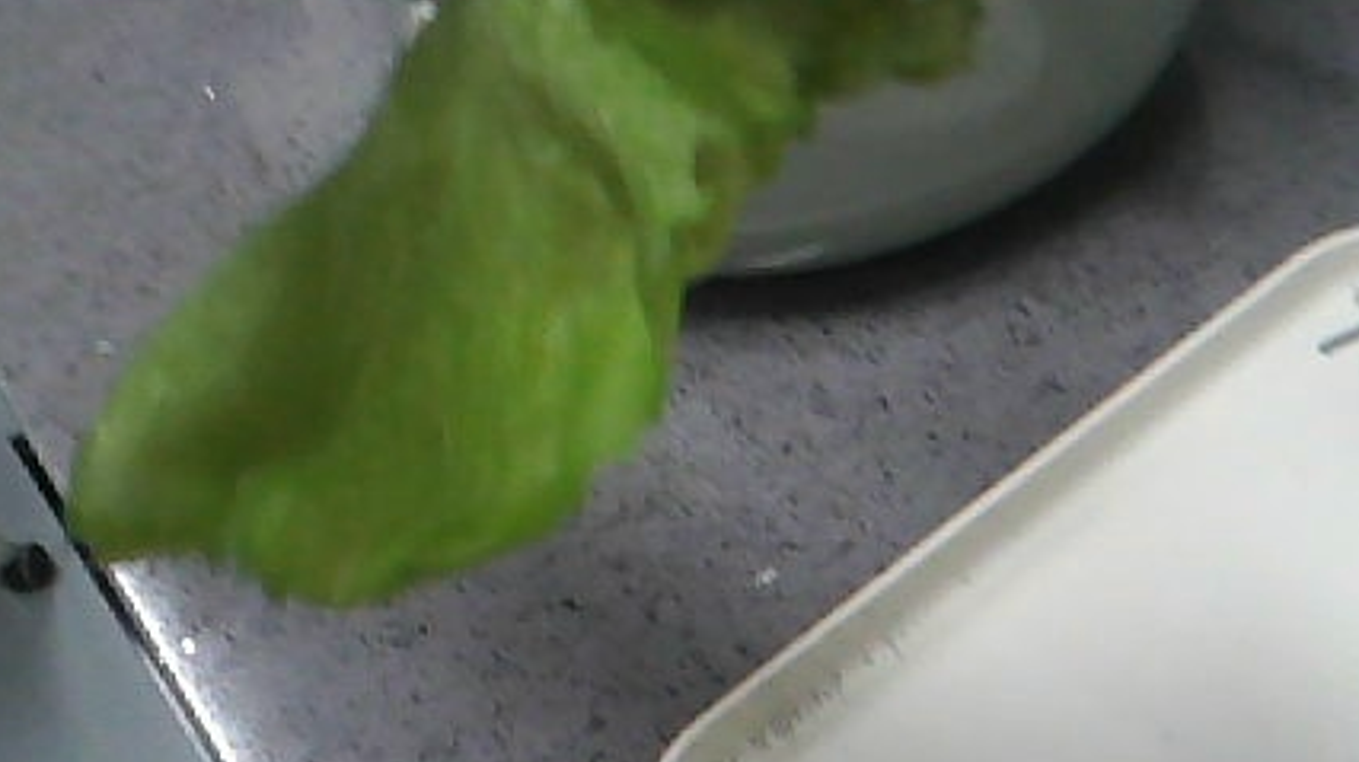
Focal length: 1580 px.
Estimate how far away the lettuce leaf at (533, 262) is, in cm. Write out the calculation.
Actual size ≈ 3.9 cm
Endpoints: (373, 125), (669, 378)
Size in the image = √((669 - 373)² + (378 - 125)²) = 389 px
Depth = focal length · actual size / size in the image = 1580 · 3.9 / 389 = 15.8 cm
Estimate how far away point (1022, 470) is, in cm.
38.7
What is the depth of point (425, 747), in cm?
39.3
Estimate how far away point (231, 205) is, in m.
0.577
